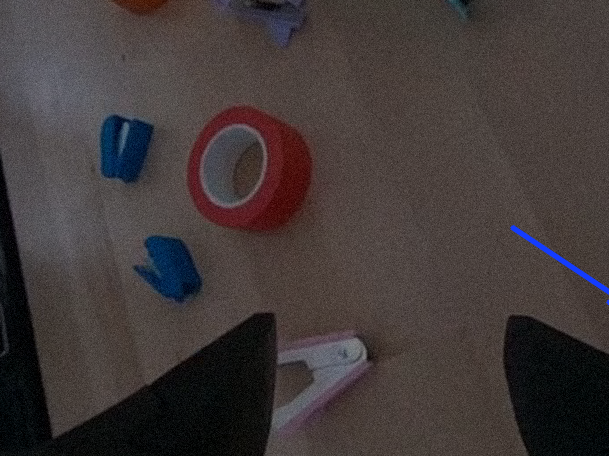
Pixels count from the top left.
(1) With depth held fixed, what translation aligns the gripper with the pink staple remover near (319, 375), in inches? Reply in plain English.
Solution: About 0.9 inches left and 3.7 inches down.
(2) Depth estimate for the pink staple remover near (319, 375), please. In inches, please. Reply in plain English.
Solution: Looks like 10.4 inches.
